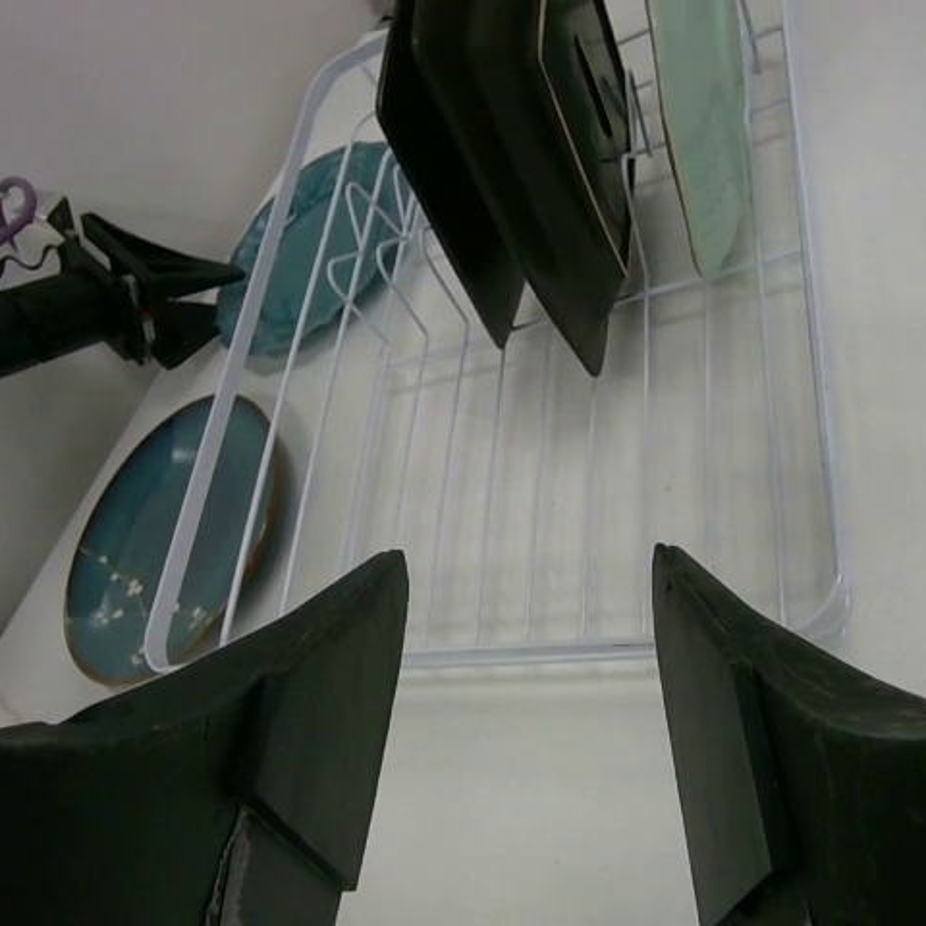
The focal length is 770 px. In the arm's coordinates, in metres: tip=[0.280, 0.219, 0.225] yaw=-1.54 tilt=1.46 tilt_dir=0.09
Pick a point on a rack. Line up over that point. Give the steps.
Rack: pixel (527, 481)
Where the gripper would land: (798, 756)
Gap right in the picture ~ -0.118 m
Gap up in the picture ~ 0.157 m
Picture right, in the arm's axes = (cos(yaw), sin(yaw)) = (cos(-1.54), sin(-1.54)) = (0.031, -1.000)
Picture up, in the arm's axes = (-sin(yaw), cos(yaw)) = (1.000, 0.031)
Move = gap right * picture right + gap up * picture up = -0.118 * (0.031, -1.000) + 0.157 * (1.000, 0.031) = (0.153, 0.123) m
New position = tip + move = (0.280, 0.219) + (0.153, 0.123) = (0.433, 0.342) m
Length of the move = sqrt(0.153**2 + 0.123**2) = 0.196 m
Already lined up (within 0.02 m)? 0.196 >= 0.02, so no
